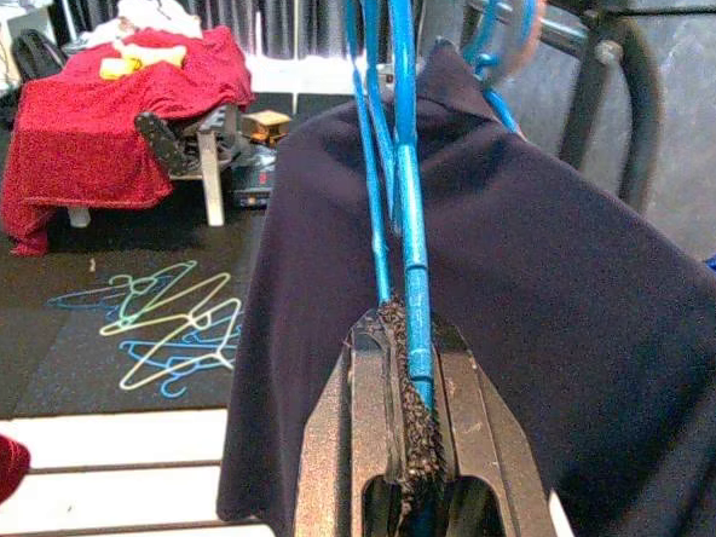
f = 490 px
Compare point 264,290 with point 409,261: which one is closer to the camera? Point 409,261
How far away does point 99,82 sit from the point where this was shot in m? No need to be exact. 1.34 m
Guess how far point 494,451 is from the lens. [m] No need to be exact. 0.07 m
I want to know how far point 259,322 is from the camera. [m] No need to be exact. 0.42 m
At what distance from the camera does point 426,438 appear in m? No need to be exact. 0.07 m
